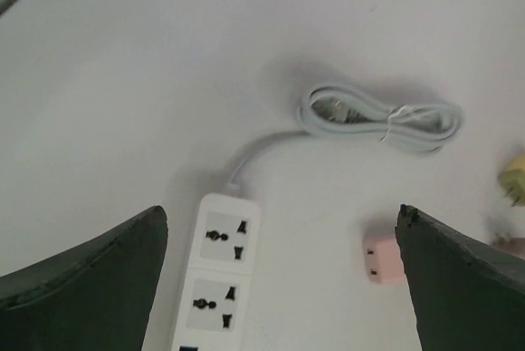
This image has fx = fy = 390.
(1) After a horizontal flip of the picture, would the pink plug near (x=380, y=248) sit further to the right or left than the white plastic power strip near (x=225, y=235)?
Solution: left
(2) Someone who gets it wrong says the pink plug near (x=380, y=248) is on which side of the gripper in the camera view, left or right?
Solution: left
